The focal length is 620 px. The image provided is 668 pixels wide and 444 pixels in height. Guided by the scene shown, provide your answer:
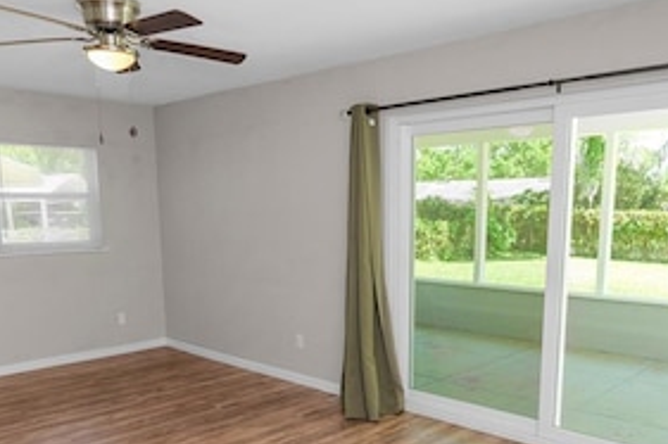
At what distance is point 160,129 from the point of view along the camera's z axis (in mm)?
6365

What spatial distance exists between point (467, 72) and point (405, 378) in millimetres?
2072

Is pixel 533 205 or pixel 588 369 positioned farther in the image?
pixel 588 369

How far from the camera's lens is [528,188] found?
12.8ft

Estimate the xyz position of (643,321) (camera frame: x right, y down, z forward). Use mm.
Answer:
(2835, 933, 5534)

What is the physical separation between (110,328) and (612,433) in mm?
4645

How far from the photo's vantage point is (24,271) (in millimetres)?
5576

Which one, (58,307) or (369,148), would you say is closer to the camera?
(369,148)

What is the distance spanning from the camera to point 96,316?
602cm

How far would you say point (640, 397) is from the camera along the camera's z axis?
4.33m

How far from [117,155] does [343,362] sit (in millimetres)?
3199

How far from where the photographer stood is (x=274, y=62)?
15.0ft

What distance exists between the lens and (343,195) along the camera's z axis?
4.67 m

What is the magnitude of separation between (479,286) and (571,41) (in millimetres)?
1954

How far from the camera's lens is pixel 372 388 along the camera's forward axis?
4129 millimetres

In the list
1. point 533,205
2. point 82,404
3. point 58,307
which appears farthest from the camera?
point 58,307

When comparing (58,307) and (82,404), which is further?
(58,307)

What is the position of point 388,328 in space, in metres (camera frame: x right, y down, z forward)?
(0.39, 0.77, 4.31)

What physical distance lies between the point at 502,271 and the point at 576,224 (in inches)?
31.5

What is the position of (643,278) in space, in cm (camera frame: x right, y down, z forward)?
(274, 53, 541)

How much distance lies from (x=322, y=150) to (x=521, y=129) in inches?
60.9

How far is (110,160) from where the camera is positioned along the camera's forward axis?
20.2ft

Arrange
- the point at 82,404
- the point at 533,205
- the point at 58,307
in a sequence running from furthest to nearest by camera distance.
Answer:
the point at 58,307, the point at 82,404, the point at 533,205
